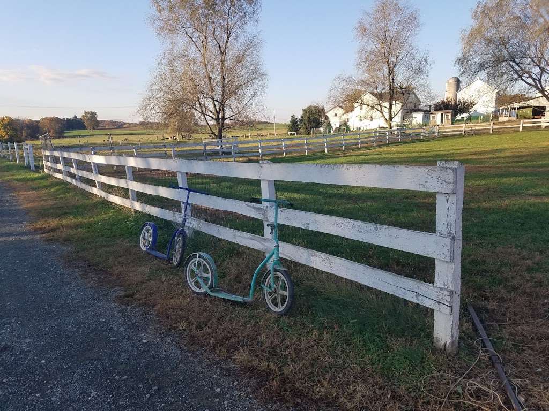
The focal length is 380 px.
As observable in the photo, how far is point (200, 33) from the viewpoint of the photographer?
24641 millimetres

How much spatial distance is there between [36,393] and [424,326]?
2.78 metres

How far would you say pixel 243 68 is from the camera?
25766 millimetres

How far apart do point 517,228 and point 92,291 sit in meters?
5.64

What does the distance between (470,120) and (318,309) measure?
6285 cm

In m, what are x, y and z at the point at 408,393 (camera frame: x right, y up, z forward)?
(0.82, -1.15, 2.35)

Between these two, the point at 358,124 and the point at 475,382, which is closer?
the point at 475,382

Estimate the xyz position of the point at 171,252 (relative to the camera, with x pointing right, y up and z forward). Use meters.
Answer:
(-1.36, -0.62, 5.07)

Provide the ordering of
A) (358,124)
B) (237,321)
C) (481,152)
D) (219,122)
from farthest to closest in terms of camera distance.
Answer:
1. (358,124)
2. (219,122)
3. (481,152)
4. (237,321)

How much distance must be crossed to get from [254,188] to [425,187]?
24.4 feet

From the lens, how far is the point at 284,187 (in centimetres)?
1011

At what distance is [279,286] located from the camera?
335cm

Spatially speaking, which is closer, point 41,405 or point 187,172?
point 41,405

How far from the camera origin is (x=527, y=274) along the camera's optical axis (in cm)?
392

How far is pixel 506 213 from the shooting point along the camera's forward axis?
6.31m

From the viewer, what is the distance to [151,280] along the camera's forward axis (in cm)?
431

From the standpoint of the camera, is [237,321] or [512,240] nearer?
[237,321]

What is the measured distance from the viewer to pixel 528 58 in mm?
23516

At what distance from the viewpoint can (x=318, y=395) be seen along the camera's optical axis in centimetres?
239

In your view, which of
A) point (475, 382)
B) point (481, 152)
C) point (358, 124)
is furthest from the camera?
point (358, 124)

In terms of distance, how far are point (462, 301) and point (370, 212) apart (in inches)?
131

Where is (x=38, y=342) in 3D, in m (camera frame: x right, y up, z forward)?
(-1.92, -1.12, 3.13)

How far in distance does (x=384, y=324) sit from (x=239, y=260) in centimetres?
198
